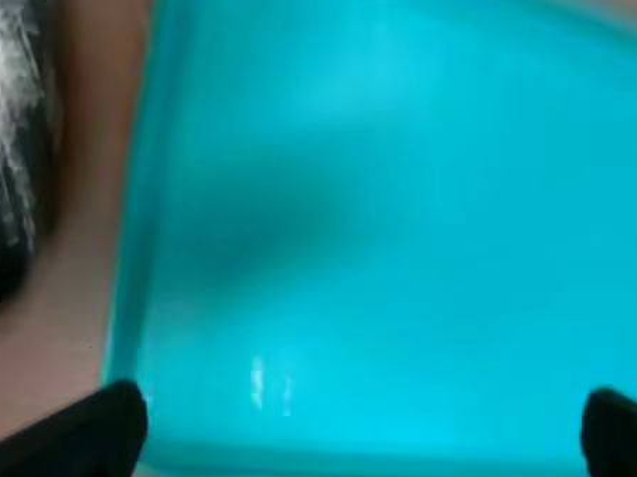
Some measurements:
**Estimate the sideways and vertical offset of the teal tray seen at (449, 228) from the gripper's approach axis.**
Right by 48mm, down by 35mm.

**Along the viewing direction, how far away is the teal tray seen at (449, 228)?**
259mm.

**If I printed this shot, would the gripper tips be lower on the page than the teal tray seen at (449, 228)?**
Yes.

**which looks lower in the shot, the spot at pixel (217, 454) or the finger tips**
The spot at pixel (217, 454).

